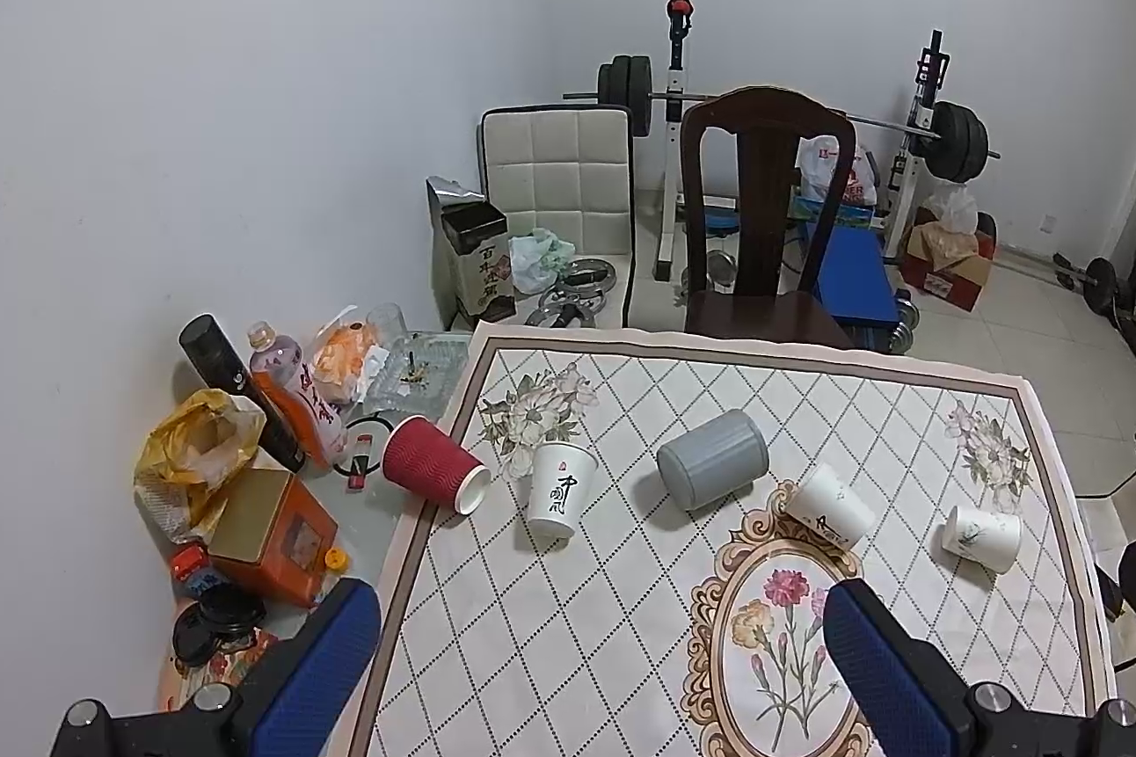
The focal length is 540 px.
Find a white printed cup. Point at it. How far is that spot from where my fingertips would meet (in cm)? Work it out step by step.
Where the fingertips would meet: pixel (597, 564), depth ~ 13.1 cm
White printed cup: pixel (562, 472), depth ~ 56.8 cm
Forward = object depth - fingertip depth = 56.8 - 13.1 = 43.7 cm
Right of the fingertips ~ -3.8 cm
Down from the fingertips ~ 1.7 cm
Distance = sqrt(forward**2 + right**2 + down**2) = sqrt(43.7**2 + (-3.8)**2 + 1.7**2) = 43.9 cm
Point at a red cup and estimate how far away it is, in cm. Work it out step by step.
Pixel: (426, 460)
Edges: (389, 439), (484, 491)
Size in pixels = sqrt((484 - 389)**2 + (491 - 439)**2) = 108 px
Physical size ~ 12.5 cm
Depth = focal length * physical size / size in pixels = 540 * 12.5 / 108 = 62.5 cm
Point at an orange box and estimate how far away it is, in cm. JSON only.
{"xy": [274, 535], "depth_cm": 47.7}
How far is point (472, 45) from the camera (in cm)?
111.5
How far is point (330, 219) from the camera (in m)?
0.757
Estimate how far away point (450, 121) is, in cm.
111.1
